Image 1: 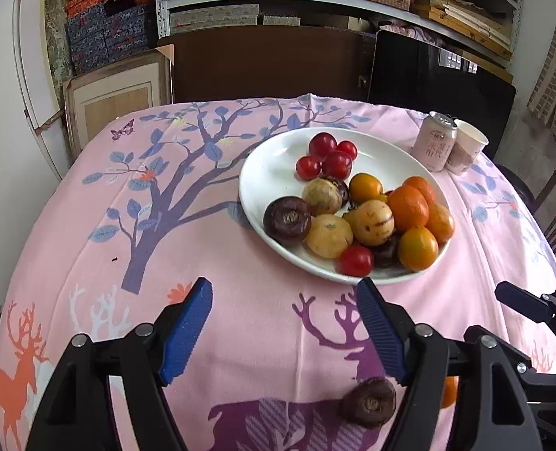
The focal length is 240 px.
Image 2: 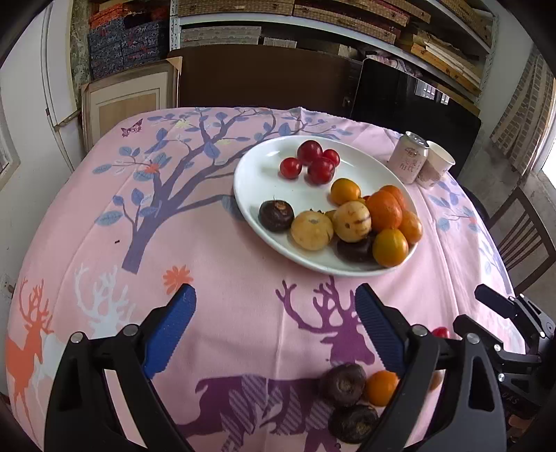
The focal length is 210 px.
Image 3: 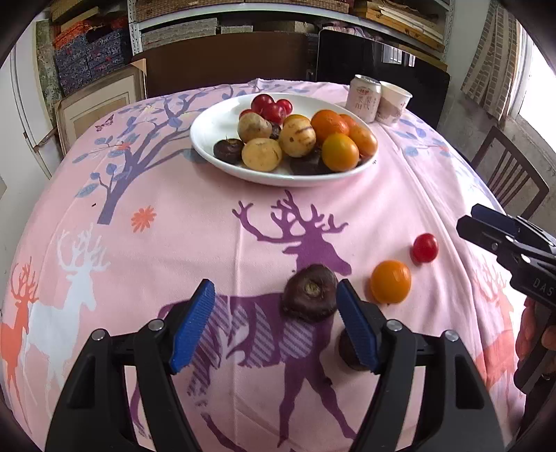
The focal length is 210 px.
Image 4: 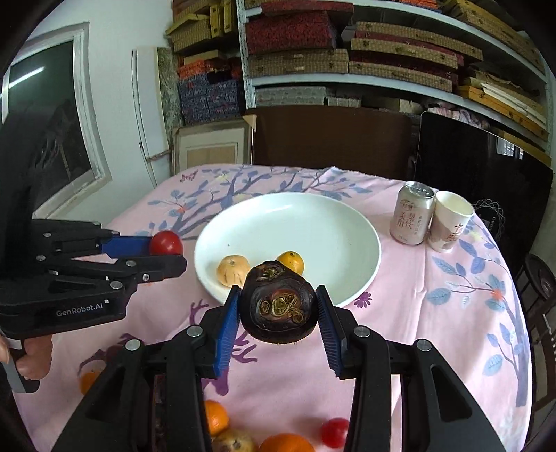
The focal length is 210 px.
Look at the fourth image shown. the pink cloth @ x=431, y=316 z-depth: 19.9 cm
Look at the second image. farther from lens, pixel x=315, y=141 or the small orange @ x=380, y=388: Pixel x=315, y=141
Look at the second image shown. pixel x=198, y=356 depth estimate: 15.3 cm
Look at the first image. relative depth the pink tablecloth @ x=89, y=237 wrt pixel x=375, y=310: 14.4 cm
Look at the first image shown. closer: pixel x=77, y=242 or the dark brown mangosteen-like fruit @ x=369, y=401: The dark brown mangosteen-like fruit @ x=369, y=401
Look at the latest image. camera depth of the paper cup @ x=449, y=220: 24.2 cm
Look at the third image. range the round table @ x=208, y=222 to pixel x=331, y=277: 12.2 cm
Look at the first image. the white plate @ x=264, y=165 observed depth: 29.4 cm
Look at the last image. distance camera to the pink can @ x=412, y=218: 27.6 cm
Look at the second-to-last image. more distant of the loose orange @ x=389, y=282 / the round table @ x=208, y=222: The round table
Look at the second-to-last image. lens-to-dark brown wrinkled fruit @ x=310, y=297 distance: 14.1 cm
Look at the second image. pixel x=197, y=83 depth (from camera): 81.4 cm
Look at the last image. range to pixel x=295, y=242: 32.5 cm
